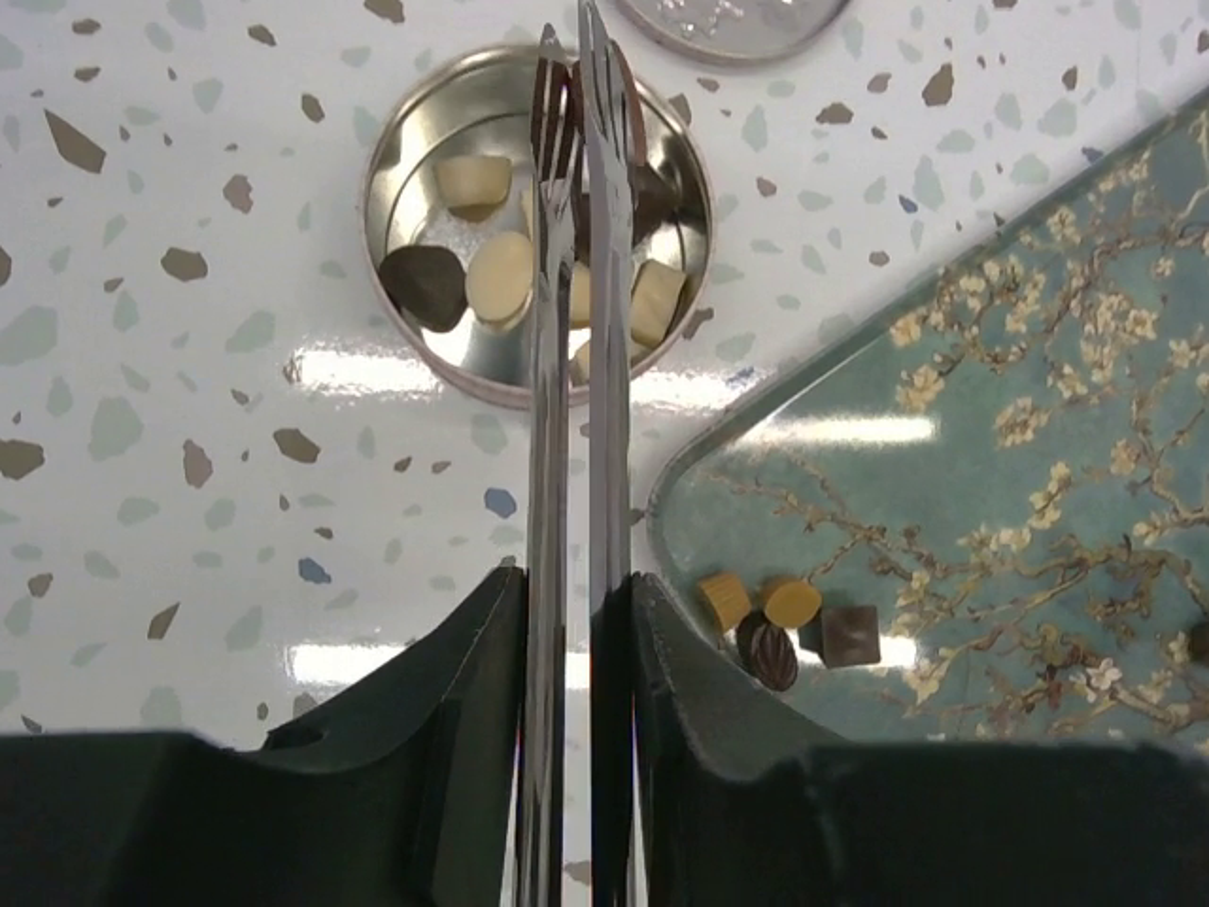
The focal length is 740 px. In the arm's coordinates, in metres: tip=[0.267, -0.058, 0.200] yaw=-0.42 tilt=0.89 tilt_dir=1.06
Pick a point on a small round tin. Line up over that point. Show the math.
Small round tin: pixel (473, 108)
Going straight down, the gripper lands at: (546, 530)
Gap right in the picture ≈ -0.032 m
Gap up in the picture ≈ 0.175 m
Picture right, in the arm's axes = (cos(yaw), sin(yaw)) = (cos(-0.42), sin(-0.42)) = (0.913, -0.408)
Picture up, in the arm's axes = (-sin(yaw), cos(yaw)) = (0.408, 0.913)
Move = gap right × picture right + gap up × picture up = -0.032 × (0.913, -0.408) + 0.175 × (0.408, 0.913) = (0.042, 0.173) m
Target = tip + move = (0.267, -0.058) + (0.042, 0.173) = (0.309, 0.115) m
Distance to move = √(0.042² + 0.173²) = 0.178 m
Lined up before the move (within 0.02 m)? 0.178 ≥ 0.02, so no
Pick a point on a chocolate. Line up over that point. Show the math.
Chocolate: pixel (851, 628)
Going straight down, the gripper lands at: (546, 530)
Gap right in the picture ≈ 0.136 m
Gap up in the picture ≈ -0.044 m
Picture right, in the arm's axes = (cos(yaw), sin(yaw)) = (cos(-0.42), sin(-0.42)) = (0.913, -0.408)
Picture up, in the arm's axes = (-sin(yaw), cos(yaw)) = (0.408, 0.913)
Move = gap right × picture right + gap up × picture up = 0.136 × (0.913, -0.408) + (-0.044) × (0.408, 0.913) = (0.106, -0.096) m
Target = tip + move = (0.267, -0.058) + (0.106, -0.096) = (0.373, -0.154) m
Distance to move = √(0.106² + (-0.096)²) = 0.143 m
Lined up before the move (within 0.02 m)? 0.143 ≥ 0.02, so no
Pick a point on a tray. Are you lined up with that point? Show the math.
Tray: pixel (985, 467)
Going straight down, the gripper lands at: (546, 530)
Gap right in the picture ≈ 0.213 m
Gap up in the picture ≈ 0.029 m
Picture right, in the arm's axes = (cos(yaw), sin(yaw)) = (cos(-0.42), sin(-0.42)) = (0.913, -0.408)
Picture up, in the arm's axes = (-sin(yaw), cos(yaw)) = (0.408, 0.913)
Move = gap right × picture right + gap up × picture up = 0.213 × (0.913, -0.408) + 0.029 × (0.408, 0.913) = (0.206, -0.060) m
Target = tip + move = (0.267, -0.058) + (0.206, -0.060) = (0.473, -0.118) m
Distance to move = √(0.206² + (-0.060)²) = 0.215 m
Lined up (within 0.02 m)? 0.215 ≥ 0.02, so no
